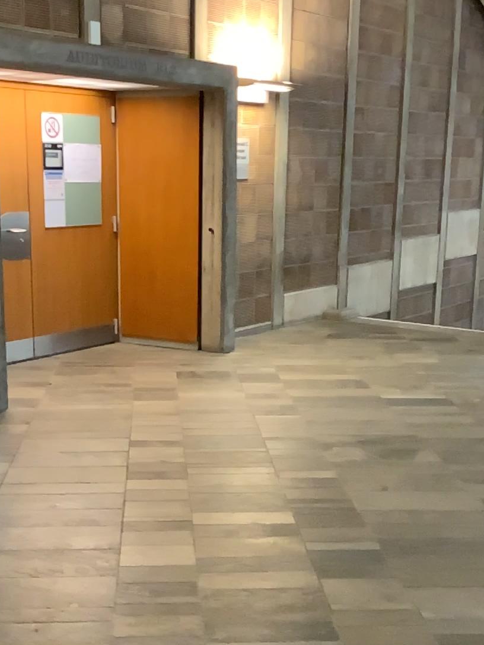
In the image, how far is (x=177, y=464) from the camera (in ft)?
15.6

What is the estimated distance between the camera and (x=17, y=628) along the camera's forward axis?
3.06 metres

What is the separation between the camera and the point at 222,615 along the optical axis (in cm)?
319

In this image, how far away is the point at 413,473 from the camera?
15.5 ft

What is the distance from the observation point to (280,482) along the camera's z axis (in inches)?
179

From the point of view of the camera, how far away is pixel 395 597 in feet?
11.0
